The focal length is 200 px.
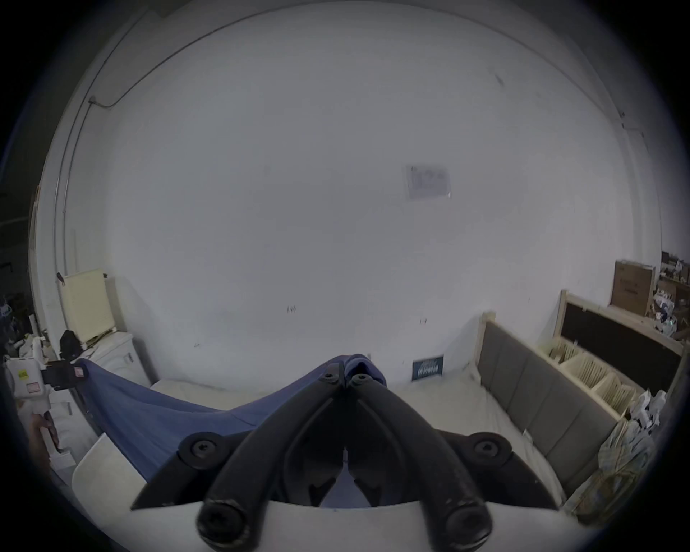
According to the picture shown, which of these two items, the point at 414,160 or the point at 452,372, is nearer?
the point at 414,160

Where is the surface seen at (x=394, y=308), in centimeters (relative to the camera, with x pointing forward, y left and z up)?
(92.5, -23.2, -15.0)

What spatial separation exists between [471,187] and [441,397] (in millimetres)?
1052

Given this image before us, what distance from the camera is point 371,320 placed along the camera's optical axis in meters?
0.929

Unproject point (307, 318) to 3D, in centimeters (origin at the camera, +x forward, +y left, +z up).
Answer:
(91.8, 17.1, -19.6)

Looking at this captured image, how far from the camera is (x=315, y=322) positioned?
92.1 cm

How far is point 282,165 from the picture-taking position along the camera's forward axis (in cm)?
81.1

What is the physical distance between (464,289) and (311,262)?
2.514 feet

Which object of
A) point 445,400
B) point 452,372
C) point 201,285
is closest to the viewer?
point 445,400

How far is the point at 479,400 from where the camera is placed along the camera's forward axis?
0.693 meters

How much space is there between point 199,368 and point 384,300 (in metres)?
1.151

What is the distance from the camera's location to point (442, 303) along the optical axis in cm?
92.9

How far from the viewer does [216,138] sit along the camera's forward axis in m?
0.761

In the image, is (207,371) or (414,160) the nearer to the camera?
(414,160)

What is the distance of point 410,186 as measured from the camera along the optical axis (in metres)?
0.846

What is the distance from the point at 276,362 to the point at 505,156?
172.5 centimetres

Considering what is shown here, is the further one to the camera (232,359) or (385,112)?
(232,359)

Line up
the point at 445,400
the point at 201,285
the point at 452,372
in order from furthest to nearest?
1. the point at 452,372
2. the point at 201,285
3. the point at 445,400

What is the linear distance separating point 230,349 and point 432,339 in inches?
41.39

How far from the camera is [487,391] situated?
26.92 inches

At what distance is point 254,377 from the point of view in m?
0.949

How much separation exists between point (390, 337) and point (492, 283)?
63.9 centimetres

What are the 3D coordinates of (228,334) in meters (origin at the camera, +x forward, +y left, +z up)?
(0.918, 0.603, -0.302)
